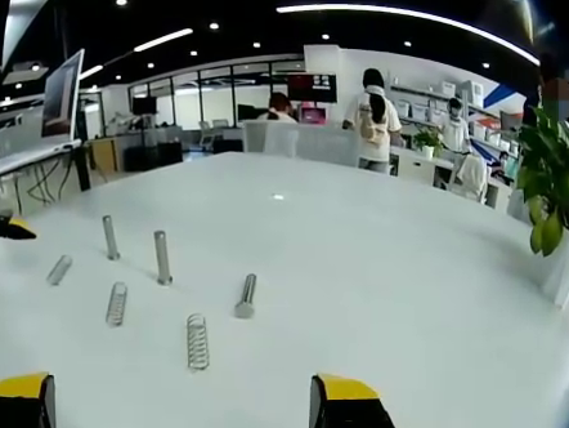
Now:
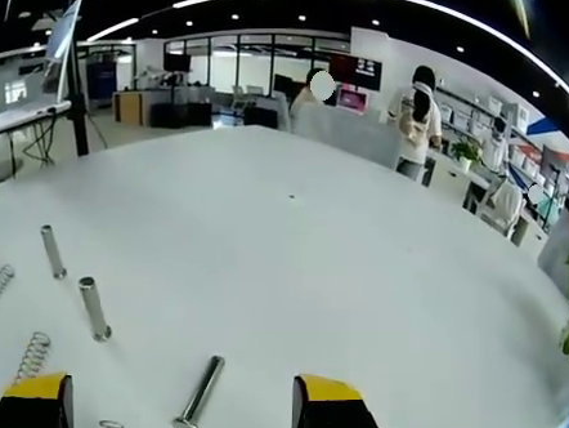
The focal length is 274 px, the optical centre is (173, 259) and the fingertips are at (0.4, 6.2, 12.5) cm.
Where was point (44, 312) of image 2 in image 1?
[111, 279]
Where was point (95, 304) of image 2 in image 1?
[164, 254]
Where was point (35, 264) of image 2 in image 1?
[88, 253]
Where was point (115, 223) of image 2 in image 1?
[143, 226]
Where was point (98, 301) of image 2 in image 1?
[166, 251]
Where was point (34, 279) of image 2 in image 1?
[91, 263]
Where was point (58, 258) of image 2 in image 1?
[114, 243]
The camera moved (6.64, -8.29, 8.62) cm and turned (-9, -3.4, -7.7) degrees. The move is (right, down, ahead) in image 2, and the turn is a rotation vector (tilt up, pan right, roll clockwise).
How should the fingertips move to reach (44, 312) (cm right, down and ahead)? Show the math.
In image 1: (111, 279)
Lens distortion: too large to triangulate
Depth ≈ 22.9 cm
Right of the camera ≈ -11.9 cm
Down from the camera ≈ 4.9 cm
Offset = (right, down, depth) − fingertips = (-11.9, 4.9, 22.9) − (0.4, 6.2, 12.5) = (-12.3, -1.3, 10.4) cm
Is that point where the fingertips would close? no
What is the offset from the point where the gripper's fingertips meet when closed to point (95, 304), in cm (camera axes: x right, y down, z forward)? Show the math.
In image 1: (164, 254)
Lens distortion: small
Corrected for the turn = (164, 254) rotated by (9, 3.4, 7.7) degrees = (184, 210)
Disparity in y = 210 − 304 = -94 px
Pixels from centre = 210 − 259 = -49 px
Depth = (focal length × move down − pixels from centre × move ahead) ÷ disparity = (274 × (-8.29) − (-49) × 8.62) ÷ (-94) = (-2271.46 − (-422.38)) ÷ (-94) = -1849.08 ÷ (-94) = 19.7 cm
Right of the camera ≈ -5.8 cm
Down from the camera ≈ 3.4 cm
Offset = (right, down, depth) − fingertips = (-5.8, 3.4, 19.7) − (0.4, 6.2, 12.5) = (-6.2, -2.8, 7.2) cm
Is that point where the fingertips would close? no
